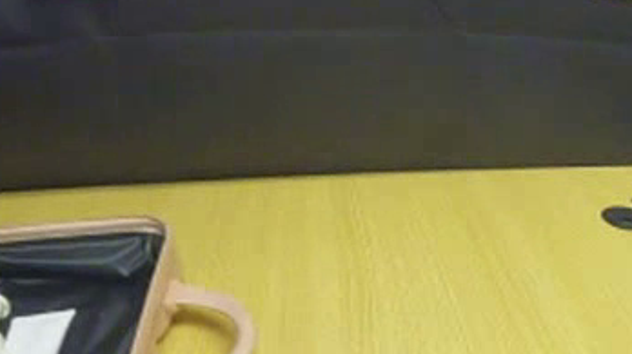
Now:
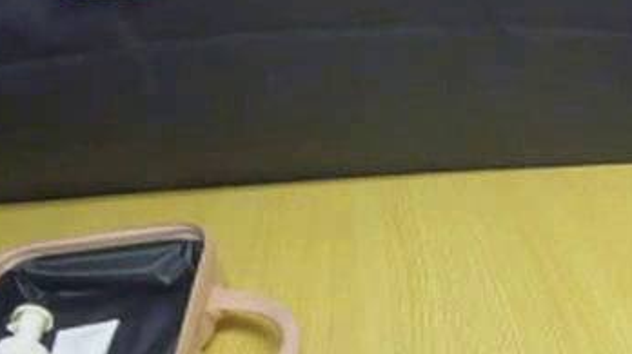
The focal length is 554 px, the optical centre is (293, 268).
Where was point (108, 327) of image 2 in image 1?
[64, 316]
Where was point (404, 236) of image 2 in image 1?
[354, 234]
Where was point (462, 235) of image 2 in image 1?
[411, 233]
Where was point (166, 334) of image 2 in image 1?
[122, 325]
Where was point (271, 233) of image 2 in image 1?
[225, 228]
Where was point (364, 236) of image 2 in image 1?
[314, 234]
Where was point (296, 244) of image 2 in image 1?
[248, 240]
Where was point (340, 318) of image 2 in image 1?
[292, 312]
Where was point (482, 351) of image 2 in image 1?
[431, 345]
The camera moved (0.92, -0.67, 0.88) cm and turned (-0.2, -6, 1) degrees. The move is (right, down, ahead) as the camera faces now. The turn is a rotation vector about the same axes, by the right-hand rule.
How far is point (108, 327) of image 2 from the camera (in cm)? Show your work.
Same point in image 1: (64, 316)
Lens distortion: too large to triangulate
Depth by eye ≈ 46.4 cm
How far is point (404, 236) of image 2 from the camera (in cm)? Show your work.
Same point in image 1: (354, 234)
Lens distortion: small
Without the rotation = (354, 234) rotated by (0.2, 6, -1) degrees = (413, 230)
Parallax in x = 413 − 404 = 9 px, too small to triangulate
Depth by eye ≈ 52.3 cm
